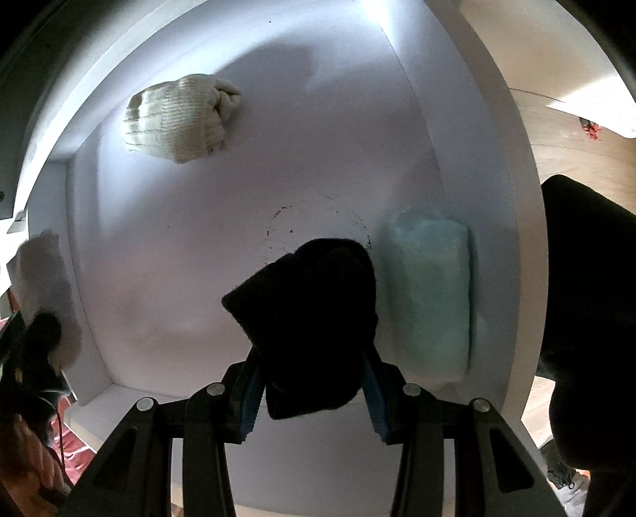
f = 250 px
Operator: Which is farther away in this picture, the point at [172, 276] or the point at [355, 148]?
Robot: The point at [172, 276] is farther.
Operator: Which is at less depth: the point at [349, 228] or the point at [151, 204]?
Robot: The point at [349, 228].
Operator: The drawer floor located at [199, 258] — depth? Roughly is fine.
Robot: It's about 0.15 meters away.
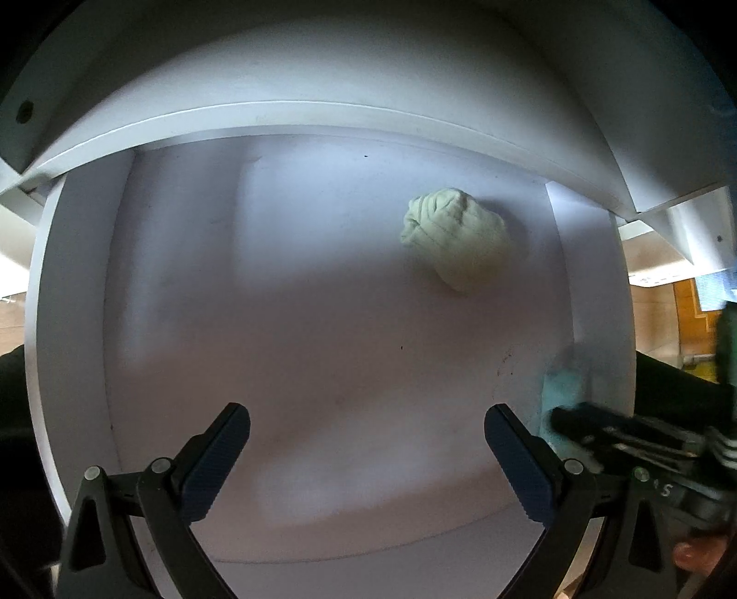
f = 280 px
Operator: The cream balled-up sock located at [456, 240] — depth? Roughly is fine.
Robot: It's about 0.18 meters away.
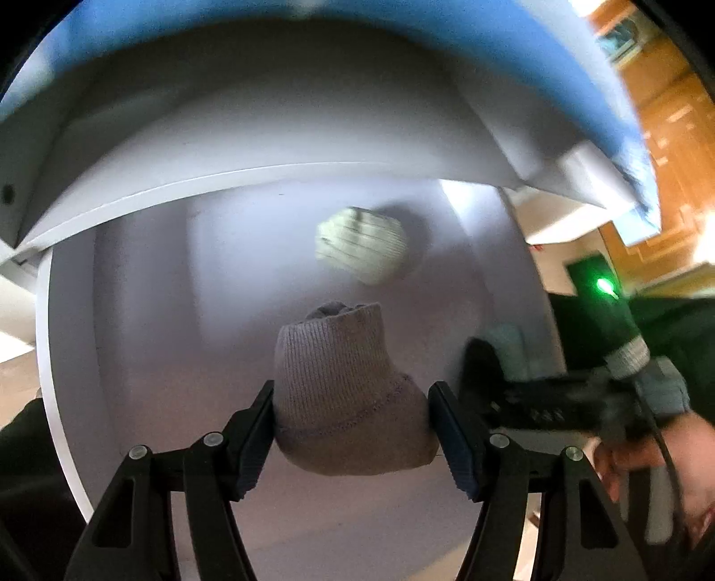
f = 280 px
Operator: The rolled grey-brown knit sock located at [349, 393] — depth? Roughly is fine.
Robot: It's about 0.09 meters away.
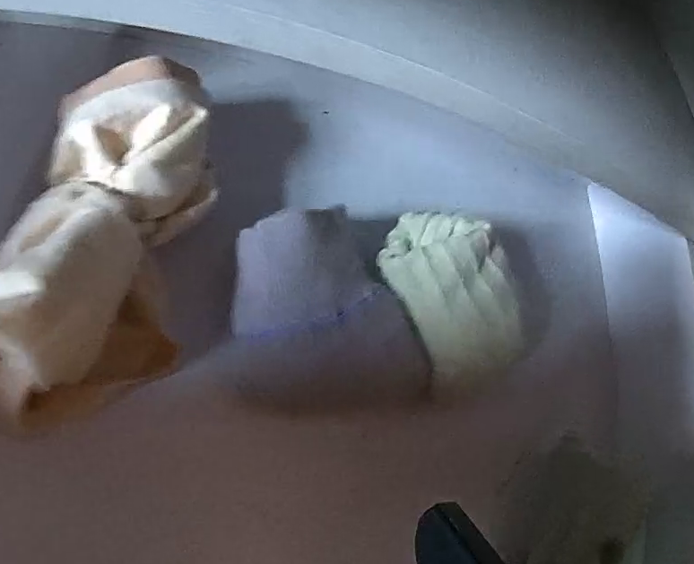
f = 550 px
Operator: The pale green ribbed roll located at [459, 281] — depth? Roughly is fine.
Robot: It's about 0.22 meters away.
